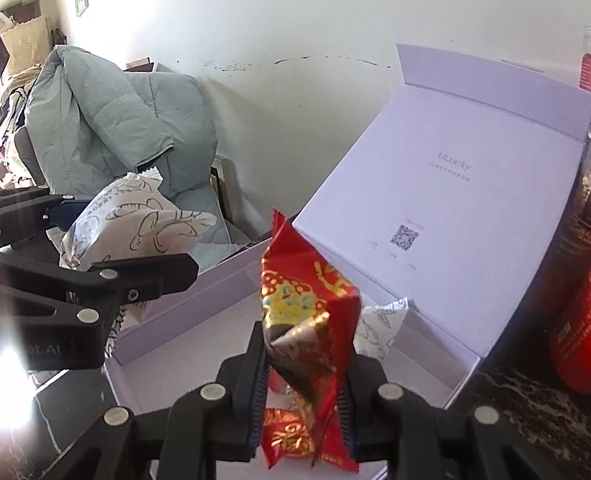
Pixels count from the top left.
the white packet seen at [130, 220]-the box floor seen at [198, 345] closer to camera:
the white packet
camera range to the surface at [67, 162]:
54.4 cm
the surface at [345, 391] observed depth:
7.8 cm
the box floor seen at [198, 345]–the surface at [423, 290] distance:
20.9 cm
Euclidean the surface at [67, 162]–the white packet seen at [130, 220]:
61.8 cm
